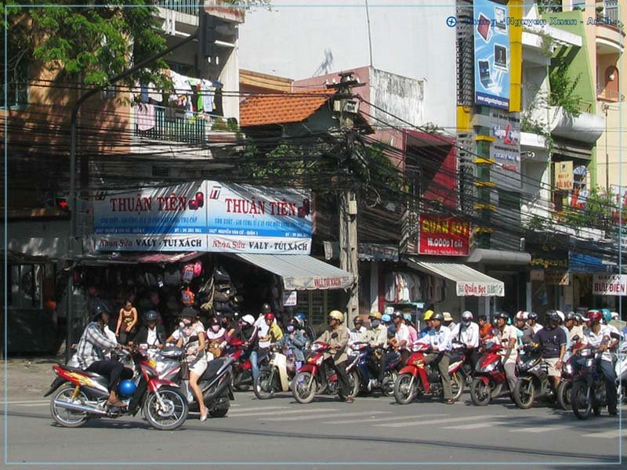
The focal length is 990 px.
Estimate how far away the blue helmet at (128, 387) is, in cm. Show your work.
Edge pixels: (117, 388), (136, 388)
Real size ≈ 24.7 cm
Apparent size = 136 − 117 = 19 px
Depth = focal length × real size / apparent size = 990 × 24.7 / 19 = 1287.0 cm
